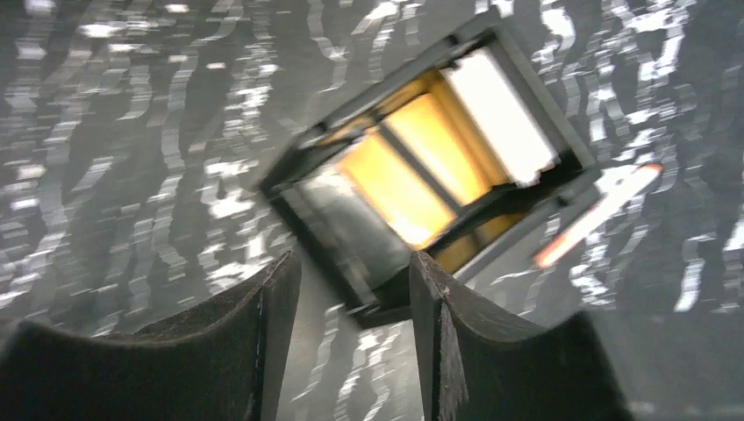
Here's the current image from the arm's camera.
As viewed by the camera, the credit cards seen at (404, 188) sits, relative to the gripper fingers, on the right.
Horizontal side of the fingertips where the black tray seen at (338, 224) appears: left
